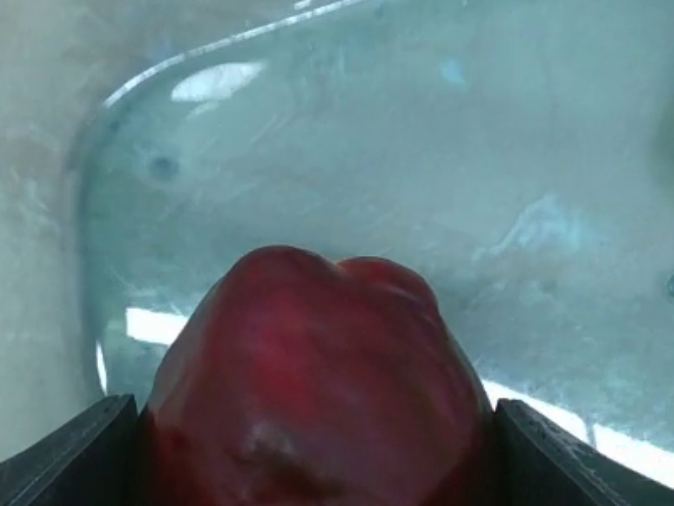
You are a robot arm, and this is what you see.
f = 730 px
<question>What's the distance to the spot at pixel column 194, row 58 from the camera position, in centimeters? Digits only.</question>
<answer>19.2</answer>
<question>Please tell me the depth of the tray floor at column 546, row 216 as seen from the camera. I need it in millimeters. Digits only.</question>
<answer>188</answer>
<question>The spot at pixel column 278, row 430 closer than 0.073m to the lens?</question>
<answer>no</answer>
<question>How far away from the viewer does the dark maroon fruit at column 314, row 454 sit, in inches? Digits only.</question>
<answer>4.2</answer>
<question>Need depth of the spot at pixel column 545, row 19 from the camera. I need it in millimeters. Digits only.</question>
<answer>193</answer>
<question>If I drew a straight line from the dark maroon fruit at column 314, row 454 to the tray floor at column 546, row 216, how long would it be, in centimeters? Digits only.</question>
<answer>10.7</answer>
